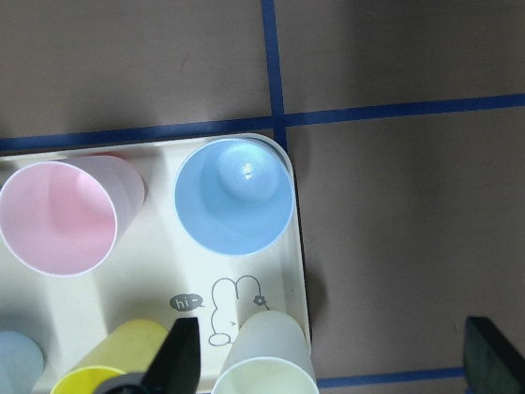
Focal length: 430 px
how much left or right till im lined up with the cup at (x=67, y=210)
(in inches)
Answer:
left by 8 in
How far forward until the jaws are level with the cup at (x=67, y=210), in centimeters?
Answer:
17 cm
